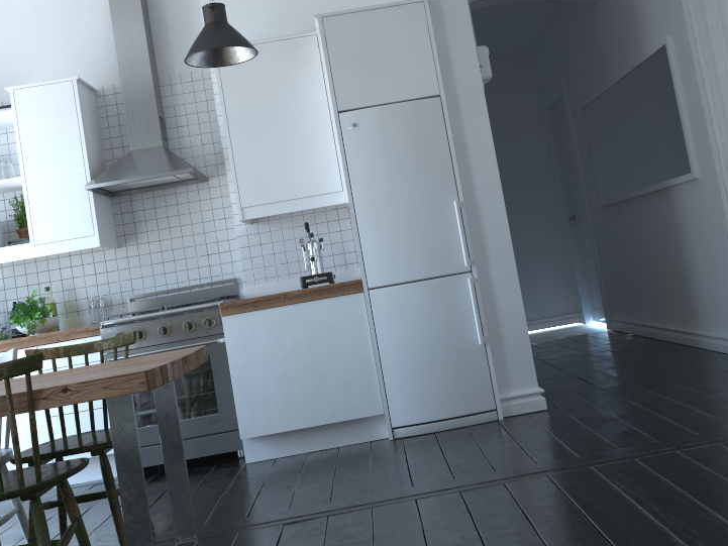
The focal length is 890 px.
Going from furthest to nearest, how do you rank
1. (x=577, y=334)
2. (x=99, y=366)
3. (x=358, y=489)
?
(x=577, y=334) → (x=358, y=489) → (x=99, y=366)

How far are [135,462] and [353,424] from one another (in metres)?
2.18

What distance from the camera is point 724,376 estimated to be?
495 centimetres

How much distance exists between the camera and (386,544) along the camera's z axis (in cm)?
303

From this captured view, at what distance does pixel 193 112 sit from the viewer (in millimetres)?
5724

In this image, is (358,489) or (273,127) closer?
(358,489)

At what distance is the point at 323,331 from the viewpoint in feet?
16.0

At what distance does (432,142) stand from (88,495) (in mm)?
2499

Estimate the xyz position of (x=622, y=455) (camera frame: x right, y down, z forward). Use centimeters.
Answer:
(104, 73, 360)

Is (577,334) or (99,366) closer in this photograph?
(99,366)

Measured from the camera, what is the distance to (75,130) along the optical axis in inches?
210

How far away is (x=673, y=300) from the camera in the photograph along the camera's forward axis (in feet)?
21.6

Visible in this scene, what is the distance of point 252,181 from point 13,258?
150 cm

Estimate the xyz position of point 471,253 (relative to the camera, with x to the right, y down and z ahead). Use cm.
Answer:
(59, -11, 487)

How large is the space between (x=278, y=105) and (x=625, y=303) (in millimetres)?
4088

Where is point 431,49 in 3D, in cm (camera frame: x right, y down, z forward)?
(38, -125, 488)

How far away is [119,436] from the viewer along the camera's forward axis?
288 cm

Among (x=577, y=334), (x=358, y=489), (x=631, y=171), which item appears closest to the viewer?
(x=358, y=489)

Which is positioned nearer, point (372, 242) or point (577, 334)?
point (372, 242)

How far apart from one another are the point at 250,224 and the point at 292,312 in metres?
0.92

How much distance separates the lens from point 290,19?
5.58 m

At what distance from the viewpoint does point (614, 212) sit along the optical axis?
7.68 meters

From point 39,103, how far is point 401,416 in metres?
2.84
